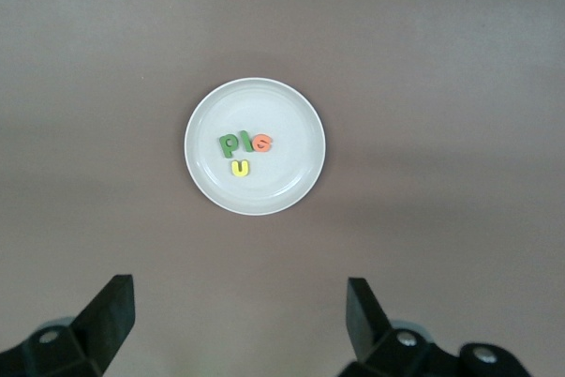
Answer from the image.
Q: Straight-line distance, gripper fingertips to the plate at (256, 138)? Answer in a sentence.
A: Distance is 14.5 inches.
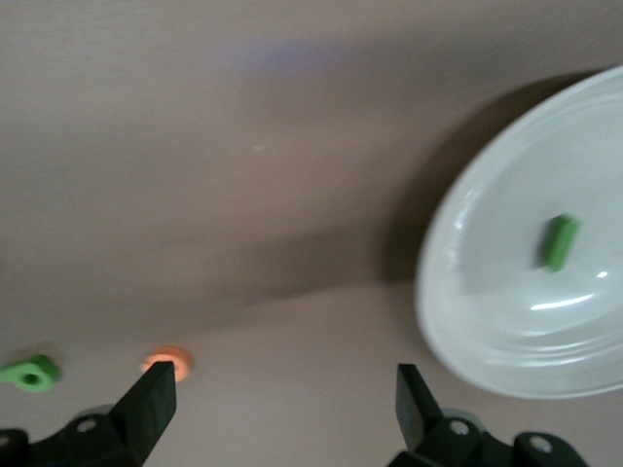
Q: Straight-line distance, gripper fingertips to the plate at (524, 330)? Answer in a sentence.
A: Distance is 6.3 inches.
